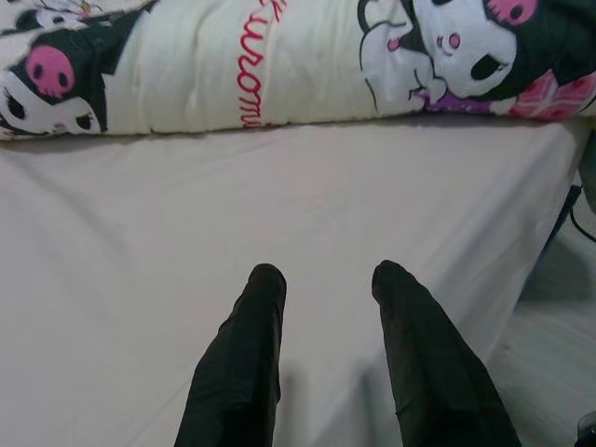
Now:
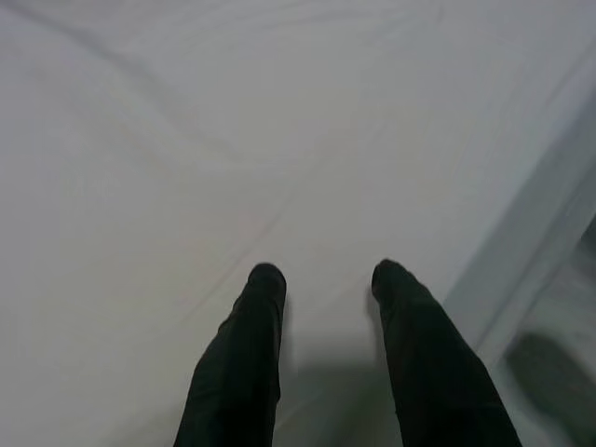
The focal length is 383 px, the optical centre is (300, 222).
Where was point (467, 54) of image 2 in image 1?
[360, 223]
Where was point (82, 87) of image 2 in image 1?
[62, 229]
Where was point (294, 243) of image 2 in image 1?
hidden
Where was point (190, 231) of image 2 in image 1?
[122, 367]
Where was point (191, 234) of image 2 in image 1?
[122, 369]
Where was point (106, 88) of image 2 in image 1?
[81, 231]
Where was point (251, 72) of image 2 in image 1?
[197, 226]
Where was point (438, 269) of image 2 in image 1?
[310, 409]
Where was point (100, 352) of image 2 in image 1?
out of view
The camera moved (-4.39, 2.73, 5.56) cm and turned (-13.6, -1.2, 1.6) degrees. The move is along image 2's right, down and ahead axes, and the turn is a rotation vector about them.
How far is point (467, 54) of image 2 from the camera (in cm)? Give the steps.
Same point in image 1: (360, 223)
Lens distortion: small
Corrected for the turn = (360, 223) rotated by (13.6, 1.2, -1.6) degrees = (369, 128)
Parallax in x = 369 - 467 = -98 px
Pixels from centre = 369 - 300 = 69 px
Depth = (focal length * move right - pixels from centre * move ahead) / parallax = (383 * (-4.39) - 69 * 5.56) / (-98) = (-1681.37 - 383.64) / (-98) = -2065.01 / (-98) = 21.1 cm
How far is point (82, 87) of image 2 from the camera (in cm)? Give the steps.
Same point in image 1: (62, 229)
Lens distortion: small
Corrected for the turn = (62, 229) rotated by (13.6, 1.2, -1.6) degrees = (67, 144)
Parallax in y = 144 - 87 = 57 px
Pixels from centre = 144 - 222 = -78 px
Depth = (focal length * move down - pixels from centre * move ahead) / parallax = (383 * 2.73 - (-78) * 5.56) / 57 = (1045.59 - (-433.68)) / 57 = 1479.27 / 57 = 26.0 cm
